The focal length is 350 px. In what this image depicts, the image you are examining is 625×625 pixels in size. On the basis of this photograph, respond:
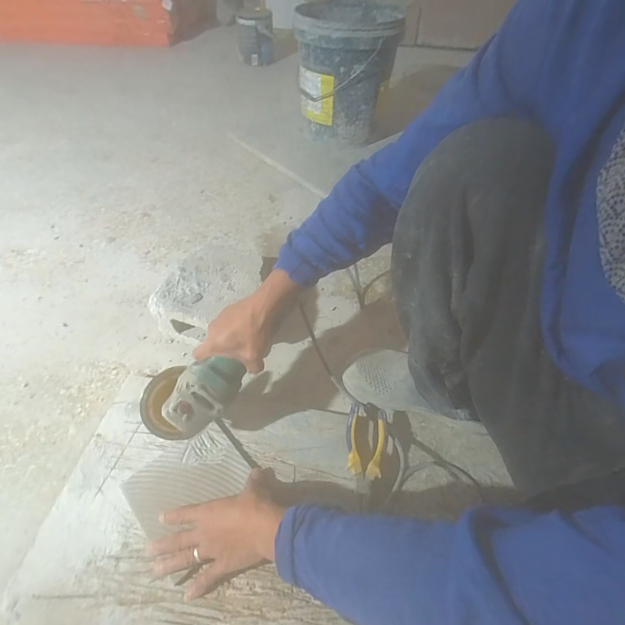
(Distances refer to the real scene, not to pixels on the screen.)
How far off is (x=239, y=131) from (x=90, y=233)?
2.146ft

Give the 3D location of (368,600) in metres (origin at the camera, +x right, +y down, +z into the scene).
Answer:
(0.039, 0.200, 0.245)

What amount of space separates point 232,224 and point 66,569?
2.407 feet

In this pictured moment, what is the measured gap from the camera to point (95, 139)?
1167mm

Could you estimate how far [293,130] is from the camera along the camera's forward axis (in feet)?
4.05

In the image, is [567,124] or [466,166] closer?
[567,124]

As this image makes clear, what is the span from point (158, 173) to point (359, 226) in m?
0.88

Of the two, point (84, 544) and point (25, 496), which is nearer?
point (84, 544)

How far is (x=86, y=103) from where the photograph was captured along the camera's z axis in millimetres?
1319

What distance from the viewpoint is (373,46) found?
0.92 metres

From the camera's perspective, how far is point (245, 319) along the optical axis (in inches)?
18.02

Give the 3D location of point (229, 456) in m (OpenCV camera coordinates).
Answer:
(-0.122, 0.212, 0.520)

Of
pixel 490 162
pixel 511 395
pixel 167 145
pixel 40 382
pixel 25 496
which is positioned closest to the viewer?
pixel 490 162

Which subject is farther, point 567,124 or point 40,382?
point 40,382

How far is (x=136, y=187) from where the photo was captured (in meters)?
1.00

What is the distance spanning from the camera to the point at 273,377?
63.6cm

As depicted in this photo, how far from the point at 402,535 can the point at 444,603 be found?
0.05 m

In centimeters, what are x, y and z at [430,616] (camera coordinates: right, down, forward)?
(7.0, 18.1, 21.1)

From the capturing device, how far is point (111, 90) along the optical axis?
4.862 ft

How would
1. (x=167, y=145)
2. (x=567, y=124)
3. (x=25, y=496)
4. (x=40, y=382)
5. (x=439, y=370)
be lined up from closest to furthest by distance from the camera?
1. (x=567, y=124)
2. (x=439, y=370)
3. (x=25, y=496)
4. (x=40, y=382)
5. (x=167, y=145)

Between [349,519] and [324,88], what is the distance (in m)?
1.10

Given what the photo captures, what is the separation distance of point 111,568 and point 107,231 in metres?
0.74

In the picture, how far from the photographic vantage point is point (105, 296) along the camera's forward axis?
29.47 inches
